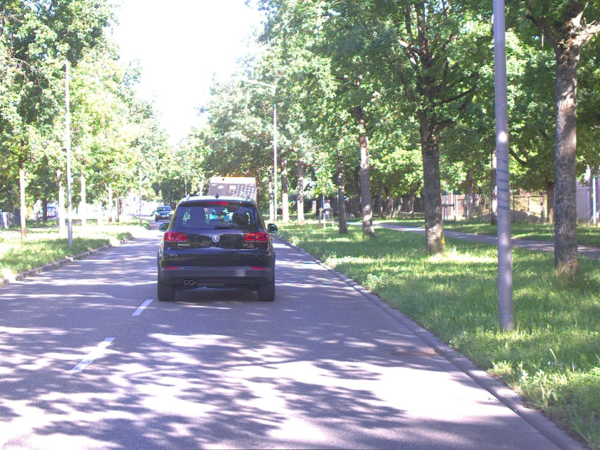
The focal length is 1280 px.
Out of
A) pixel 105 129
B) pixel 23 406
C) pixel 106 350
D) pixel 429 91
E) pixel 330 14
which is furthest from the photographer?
pixel 105 129

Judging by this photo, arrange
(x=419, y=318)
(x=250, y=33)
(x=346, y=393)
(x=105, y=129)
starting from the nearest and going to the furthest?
(x=346, y=393), (x=419, y=318), (x=105, y=129), (x=250, y=33)

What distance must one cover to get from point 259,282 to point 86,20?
17.9 m

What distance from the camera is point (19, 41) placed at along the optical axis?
37.4m

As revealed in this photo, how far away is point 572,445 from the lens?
8.17m

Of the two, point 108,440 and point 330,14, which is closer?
point 108,440

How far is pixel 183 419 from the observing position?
924cm

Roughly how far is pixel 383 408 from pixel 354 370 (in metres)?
2.35

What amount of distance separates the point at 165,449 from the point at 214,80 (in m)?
71.7

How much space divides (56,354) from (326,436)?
17.8ft

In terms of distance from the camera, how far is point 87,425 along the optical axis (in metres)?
8.90

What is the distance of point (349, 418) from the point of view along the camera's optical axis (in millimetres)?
9374

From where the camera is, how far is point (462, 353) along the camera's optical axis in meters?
13.1

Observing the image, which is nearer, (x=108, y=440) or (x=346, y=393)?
(x=108, y=440)

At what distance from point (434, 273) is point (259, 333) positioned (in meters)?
10.4

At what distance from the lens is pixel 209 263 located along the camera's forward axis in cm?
1877

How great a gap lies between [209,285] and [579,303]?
5526 mm

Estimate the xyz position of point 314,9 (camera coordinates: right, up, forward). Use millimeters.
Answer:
(320, 4819, 28960)

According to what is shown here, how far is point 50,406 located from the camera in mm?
9830

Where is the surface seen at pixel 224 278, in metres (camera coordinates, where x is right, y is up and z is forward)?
(-1.11, -0.78, 18.94)

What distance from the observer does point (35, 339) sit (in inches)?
594

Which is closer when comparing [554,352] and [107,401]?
[107,401]

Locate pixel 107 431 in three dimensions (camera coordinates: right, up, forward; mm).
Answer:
(-1305, -1395, 8721)
